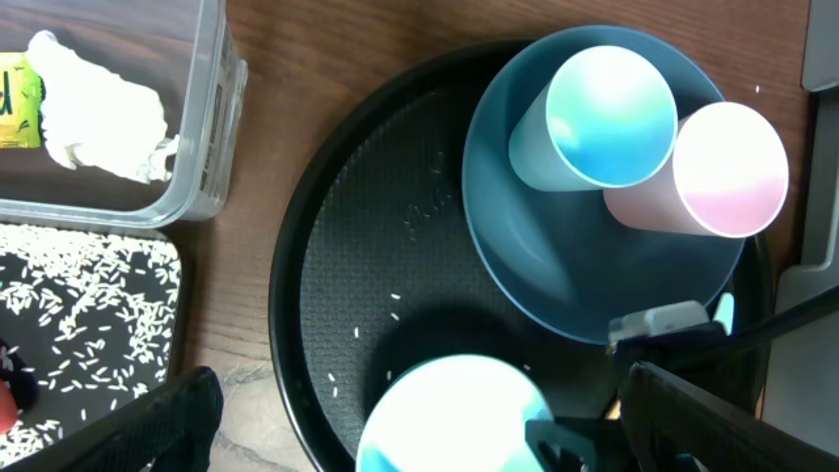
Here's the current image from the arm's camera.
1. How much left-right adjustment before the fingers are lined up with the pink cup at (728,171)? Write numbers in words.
seventeen centimetres right
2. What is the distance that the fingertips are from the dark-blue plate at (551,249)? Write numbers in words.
twenty-three centimetres
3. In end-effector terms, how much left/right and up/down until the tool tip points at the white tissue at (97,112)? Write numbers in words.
eighteen centimetres left / three centimetres up
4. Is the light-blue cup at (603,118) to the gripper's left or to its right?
right
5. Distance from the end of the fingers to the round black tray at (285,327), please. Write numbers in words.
nineteen centimetres
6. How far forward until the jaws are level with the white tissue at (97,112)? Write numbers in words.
seventeen centimetres
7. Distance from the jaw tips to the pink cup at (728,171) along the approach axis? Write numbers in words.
sixteen centimetres
